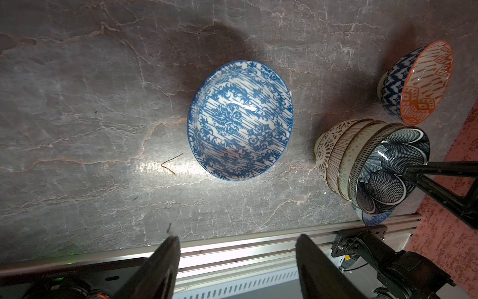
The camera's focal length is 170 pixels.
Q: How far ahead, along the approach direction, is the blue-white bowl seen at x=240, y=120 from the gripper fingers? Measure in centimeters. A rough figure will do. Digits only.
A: 15
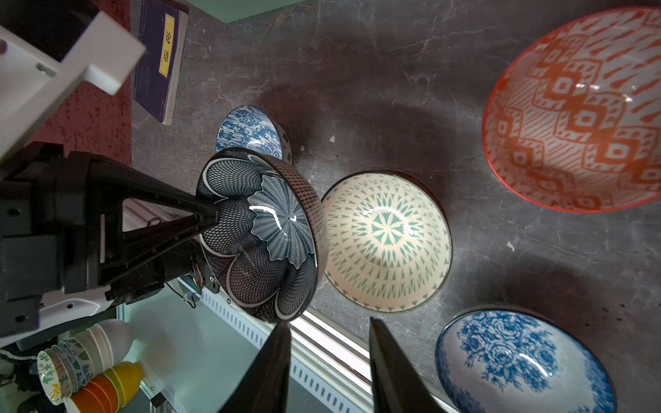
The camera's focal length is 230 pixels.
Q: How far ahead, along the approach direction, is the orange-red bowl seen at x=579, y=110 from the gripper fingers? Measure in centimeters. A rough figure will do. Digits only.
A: 13
